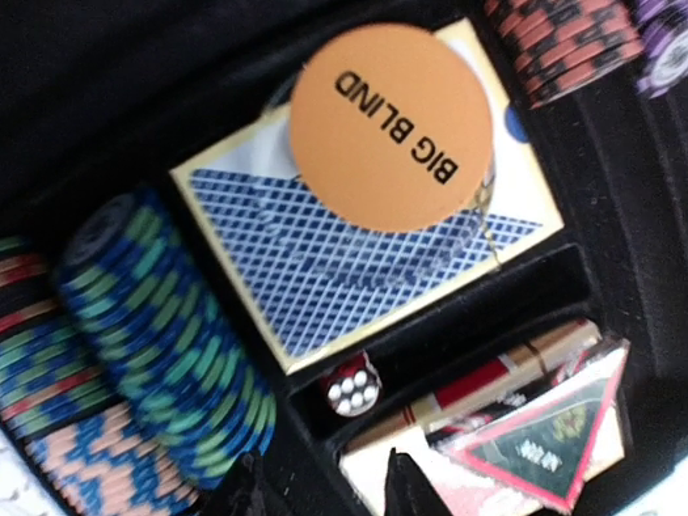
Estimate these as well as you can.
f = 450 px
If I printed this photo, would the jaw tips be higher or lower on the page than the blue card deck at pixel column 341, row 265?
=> The jaw tips are lower in the photo.
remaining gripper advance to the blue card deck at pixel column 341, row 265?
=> Still 3.8 centimetres.
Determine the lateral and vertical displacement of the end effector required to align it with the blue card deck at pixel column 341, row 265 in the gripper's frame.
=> Move the gripper 0.4 centimetres right and 3.4 centimetres up.
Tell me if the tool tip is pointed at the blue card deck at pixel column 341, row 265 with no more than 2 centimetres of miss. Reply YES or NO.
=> NO
